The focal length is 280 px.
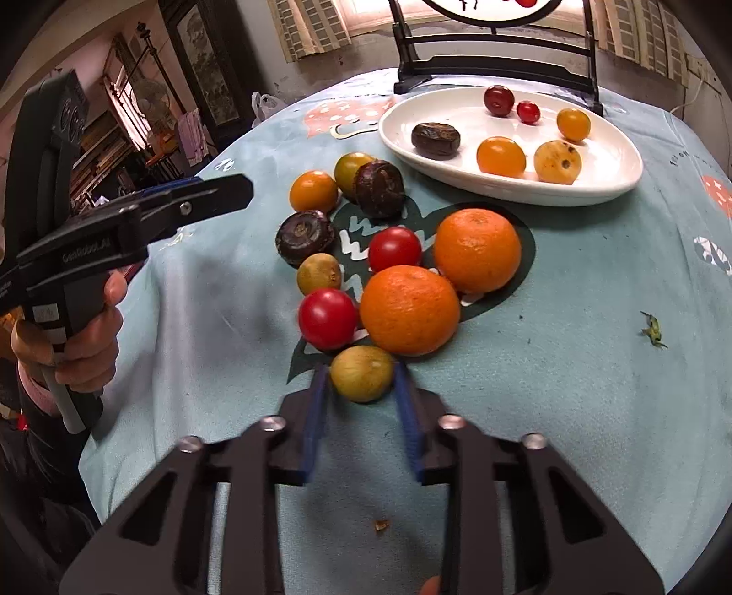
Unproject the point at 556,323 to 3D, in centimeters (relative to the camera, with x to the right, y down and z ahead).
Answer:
(9.6, 1.2, 11.6)

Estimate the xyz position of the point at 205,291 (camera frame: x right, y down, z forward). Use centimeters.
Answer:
(-12.9, -0.6, 20.5)

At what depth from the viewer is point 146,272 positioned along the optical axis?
10.44 inches

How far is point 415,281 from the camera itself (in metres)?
0.116

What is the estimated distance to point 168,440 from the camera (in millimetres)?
115

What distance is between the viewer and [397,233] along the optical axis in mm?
149

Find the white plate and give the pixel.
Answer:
(613, 182)

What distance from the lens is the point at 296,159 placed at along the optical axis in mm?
304

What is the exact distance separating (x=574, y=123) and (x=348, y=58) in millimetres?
1236

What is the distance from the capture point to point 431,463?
66 mm

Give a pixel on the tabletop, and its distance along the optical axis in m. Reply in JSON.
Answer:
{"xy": [571, 412], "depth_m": 0.089}

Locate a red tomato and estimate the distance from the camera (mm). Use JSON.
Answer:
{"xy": [327, 317], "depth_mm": 131}

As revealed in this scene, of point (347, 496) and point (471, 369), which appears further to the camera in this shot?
point (471, 369)

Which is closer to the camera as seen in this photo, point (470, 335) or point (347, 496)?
point (347, 496)

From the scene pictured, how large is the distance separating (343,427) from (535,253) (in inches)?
5.62

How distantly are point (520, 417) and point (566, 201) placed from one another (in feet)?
0.425

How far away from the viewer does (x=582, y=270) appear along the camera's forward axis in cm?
12.6

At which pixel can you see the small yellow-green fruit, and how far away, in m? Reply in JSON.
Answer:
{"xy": [361, 373], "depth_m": 0.112}

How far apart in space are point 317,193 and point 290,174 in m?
0.110

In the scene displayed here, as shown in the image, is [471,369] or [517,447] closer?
[517,447]

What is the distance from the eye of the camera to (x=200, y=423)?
0.135m
